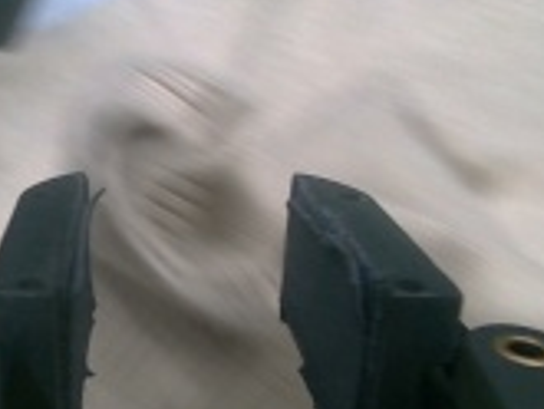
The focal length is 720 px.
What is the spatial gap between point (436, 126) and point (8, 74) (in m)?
0.156

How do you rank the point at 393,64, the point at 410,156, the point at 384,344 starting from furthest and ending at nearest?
the point at 393,64, the point at 410,156, the point at 384,344

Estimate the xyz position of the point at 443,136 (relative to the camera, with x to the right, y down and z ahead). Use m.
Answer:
(0.053, -0.022, 0.245)

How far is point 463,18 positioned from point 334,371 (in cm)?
23.9

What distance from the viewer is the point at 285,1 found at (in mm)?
287

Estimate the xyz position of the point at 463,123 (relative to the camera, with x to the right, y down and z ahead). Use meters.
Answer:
(0.061, -0.026, 0.252)

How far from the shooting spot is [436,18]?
298mm

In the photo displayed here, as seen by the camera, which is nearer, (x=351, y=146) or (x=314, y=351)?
(x=314, y=351)

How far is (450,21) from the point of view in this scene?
29.7cm

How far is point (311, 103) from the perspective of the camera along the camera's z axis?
0.252 m

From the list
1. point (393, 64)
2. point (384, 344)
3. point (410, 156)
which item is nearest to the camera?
point (384, 344)

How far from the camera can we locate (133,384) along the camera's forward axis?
0.154 meters

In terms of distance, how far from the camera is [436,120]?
0.825ft

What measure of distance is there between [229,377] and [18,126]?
0.431ft

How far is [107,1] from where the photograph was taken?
0.305m

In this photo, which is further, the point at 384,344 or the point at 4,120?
the point at 4,120

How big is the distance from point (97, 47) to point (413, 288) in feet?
0.746

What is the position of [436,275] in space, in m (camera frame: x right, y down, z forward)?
(0.018, 0.008, 0.084)

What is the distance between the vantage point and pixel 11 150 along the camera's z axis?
0.758 ft

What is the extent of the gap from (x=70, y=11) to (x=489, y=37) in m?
0.169

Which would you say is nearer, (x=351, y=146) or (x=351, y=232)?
(x=351, y=232)

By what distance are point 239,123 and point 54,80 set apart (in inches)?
3.06

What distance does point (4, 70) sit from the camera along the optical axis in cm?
26.4
